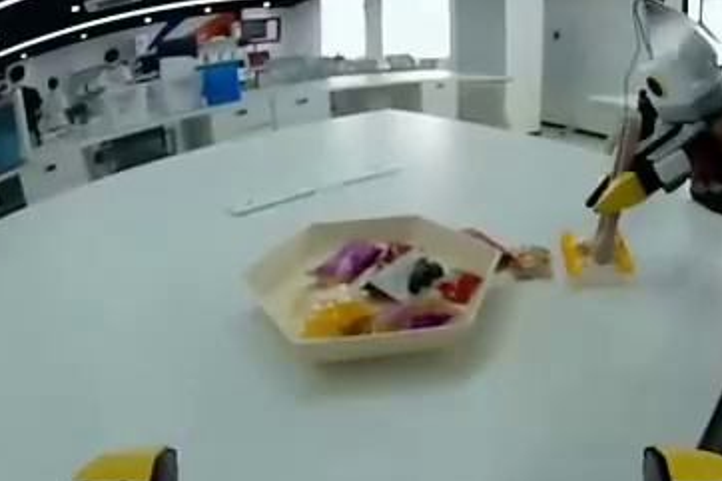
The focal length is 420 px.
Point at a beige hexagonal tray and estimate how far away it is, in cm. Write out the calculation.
Pixel: (278, 278)
Edges: (255, 297), (492, 278)
Span in pixels = sqrt((492 - 255)^2 + (297 - 278)^2) = 238 px
Actual span ≈ 20.8 cm
Depth = focal length * actual span / span in pixels = 420 * 20.8 / 238 = 36.7 cm
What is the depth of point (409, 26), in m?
5.219
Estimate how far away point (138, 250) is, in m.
0.480
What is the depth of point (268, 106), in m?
2.328
